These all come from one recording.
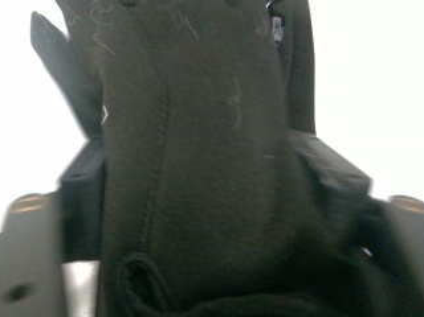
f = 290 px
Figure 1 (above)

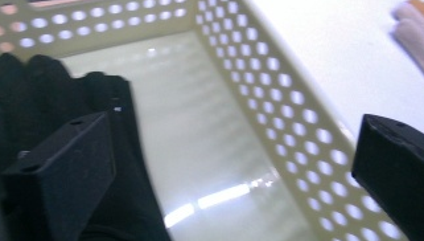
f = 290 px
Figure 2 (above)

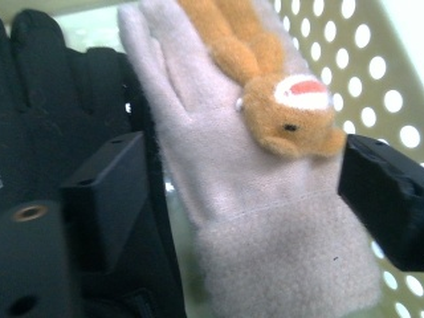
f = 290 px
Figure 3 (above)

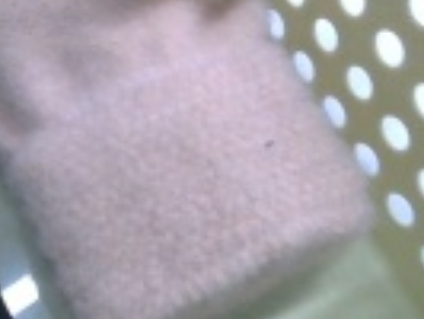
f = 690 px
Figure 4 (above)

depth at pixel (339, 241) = 6.4 inches
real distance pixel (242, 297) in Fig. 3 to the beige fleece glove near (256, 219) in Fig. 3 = 1.3 inches
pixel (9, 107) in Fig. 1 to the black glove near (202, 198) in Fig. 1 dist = 3.8 inches
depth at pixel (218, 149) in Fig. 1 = 3.1 inches
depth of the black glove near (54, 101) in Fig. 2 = 7.7 inches
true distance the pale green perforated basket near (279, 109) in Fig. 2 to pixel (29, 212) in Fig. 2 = 6.7 inches
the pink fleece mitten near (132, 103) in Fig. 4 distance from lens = 6.2 inches
